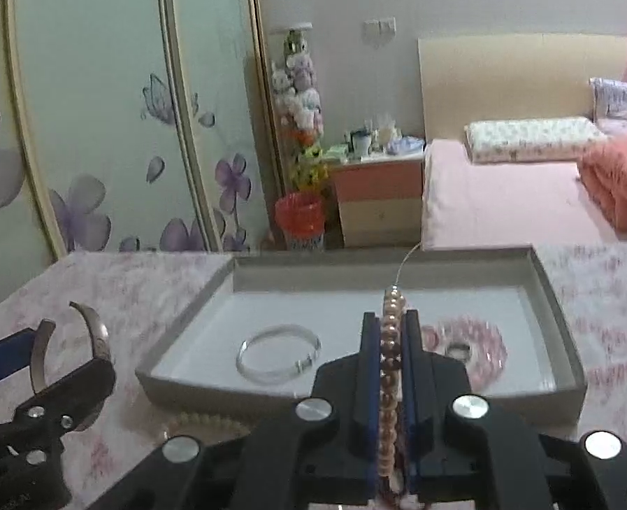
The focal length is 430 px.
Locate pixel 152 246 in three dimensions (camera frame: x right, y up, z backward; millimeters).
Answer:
(-596, 22, -1511)

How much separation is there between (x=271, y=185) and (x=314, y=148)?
1.172 feet

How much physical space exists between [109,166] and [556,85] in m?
2.096

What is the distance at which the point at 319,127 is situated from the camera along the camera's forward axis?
2.257 metres

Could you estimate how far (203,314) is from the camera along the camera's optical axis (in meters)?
0.426

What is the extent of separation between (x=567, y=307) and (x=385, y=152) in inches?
73.45

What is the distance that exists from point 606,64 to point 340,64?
1473 millimetres

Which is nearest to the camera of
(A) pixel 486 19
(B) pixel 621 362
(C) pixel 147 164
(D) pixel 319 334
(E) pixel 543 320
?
(B) pixel 621 362

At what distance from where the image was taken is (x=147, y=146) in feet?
4.813

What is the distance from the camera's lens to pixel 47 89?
98.8 cm

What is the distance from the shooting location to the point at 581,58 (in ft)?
5.746

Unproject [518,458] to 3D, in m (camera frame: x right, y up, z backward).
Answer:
(0.032, -0.035, -0.059)

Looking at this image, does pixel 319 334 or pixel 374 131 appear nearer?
pixel 319 334

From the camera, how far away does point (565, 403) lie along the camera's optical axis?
8.85 inches

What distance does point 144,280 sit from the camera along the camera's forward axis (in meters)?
0.555

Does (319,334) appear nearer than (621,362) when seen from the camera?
No

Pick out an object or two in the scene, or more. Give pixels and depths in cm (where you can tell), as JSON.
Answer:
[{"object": "bed", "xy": [532, 198], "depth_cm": 135.3}, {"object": "pink pearl bracelet", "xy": [390, 345]}]

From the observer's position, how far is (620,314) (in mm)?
312
